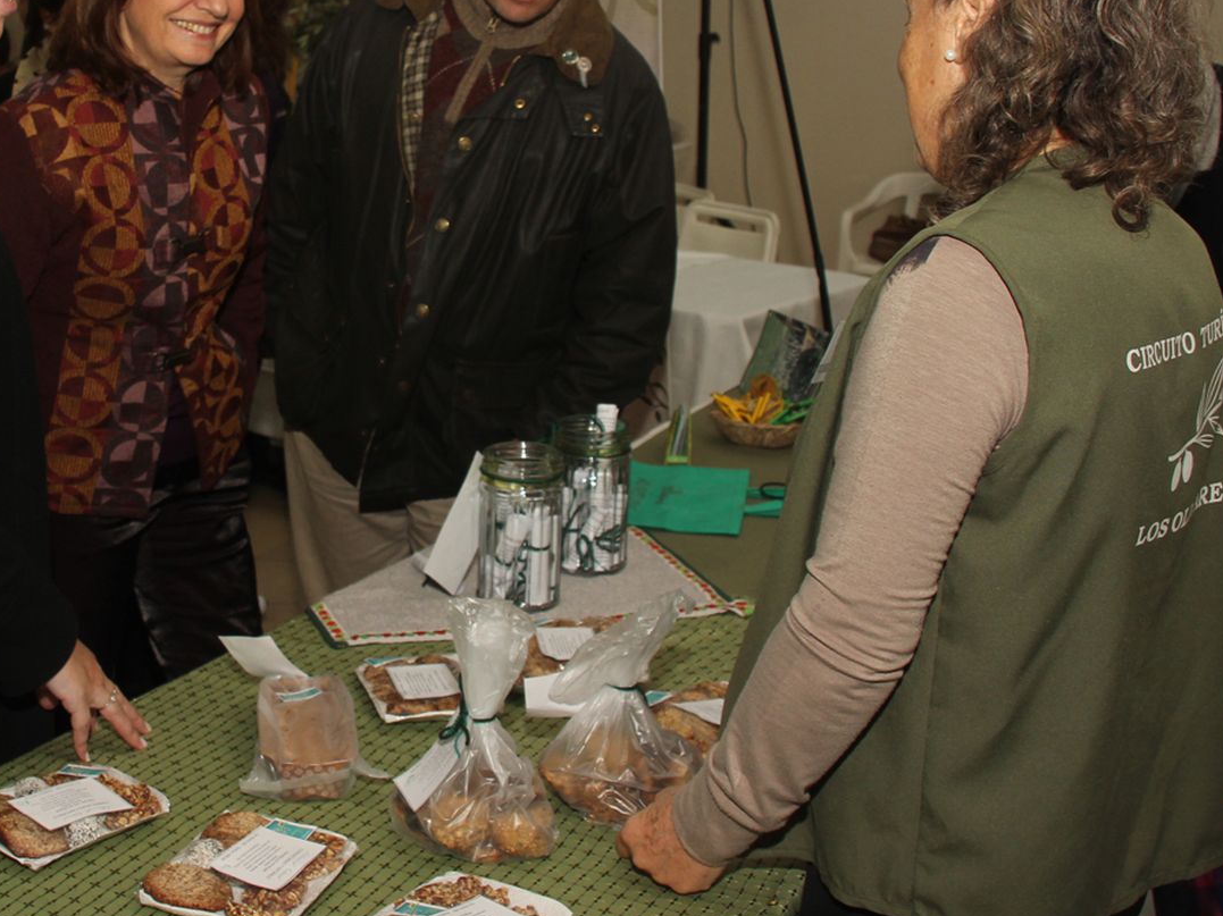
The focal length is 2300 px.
Prompt: Can you estimate how long the cellophane bag of cookies at <480, 751> is, in feet?
Response: around 0.7 ft

Prompt: Can you estimate how long the jar with pens at <594, 490> is, in feet?
Response: around 0.6 ft

Prompt: Can you estimate how long the glass jar at <521, 523> is, in feet?
Response: around 0.5 ft

Prompt: I'd like to know the distance between the glass jar at <521, 523> and the beige trousers at <344, 524>. (in feet)
Response: around 2.3 ft

Prompt: Am I right that the glass jar at <521, 523> is wider than 0.4 ft?
Response: no

Prompt: How far does the jar with pens at <594, 490> sit from the cellophane bag of cookies at <480, 751>, in feet?
Response: around 1.6 ft

